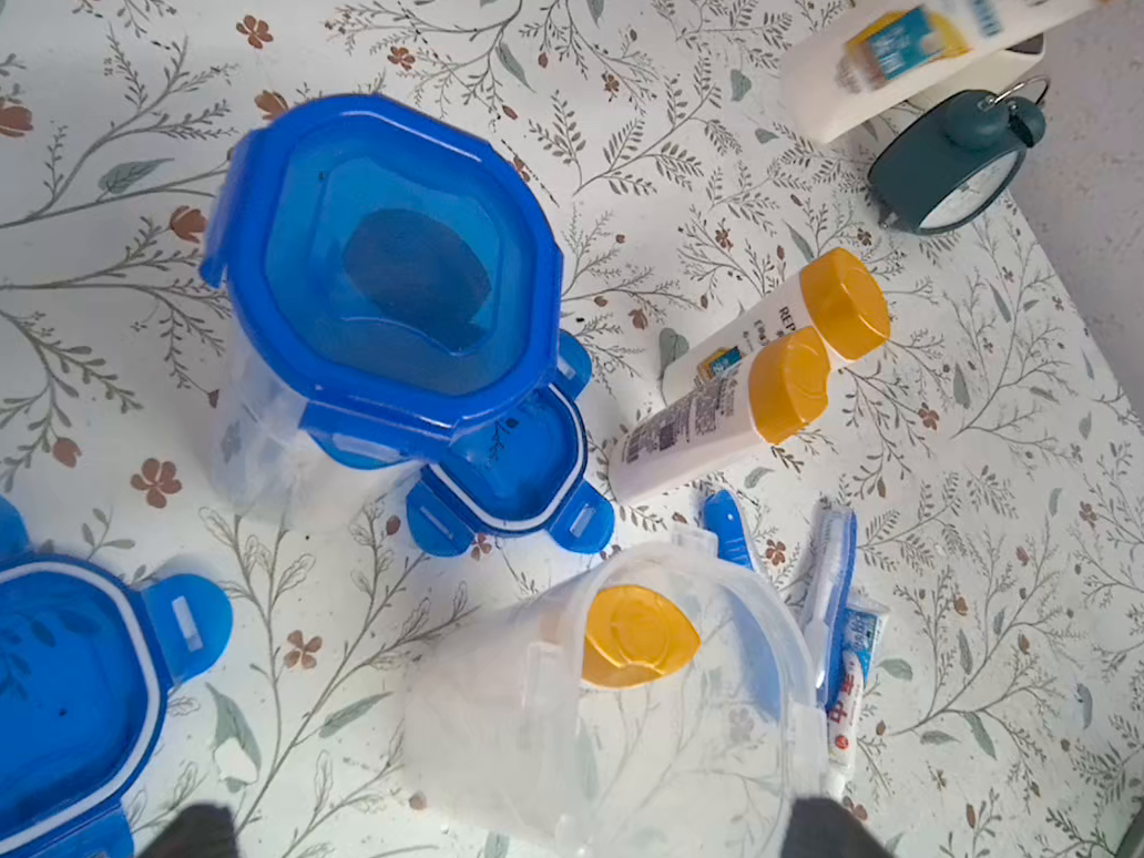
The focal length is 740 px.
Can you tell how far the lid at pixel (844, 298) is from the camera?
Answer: 29.8 cm
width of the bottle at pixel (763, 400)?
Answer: 3.3 cm
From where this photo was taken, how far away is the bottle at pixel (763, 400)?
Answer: 27.3 cm
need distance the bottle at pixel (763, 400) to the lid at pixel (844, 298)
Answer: 6.2 cm
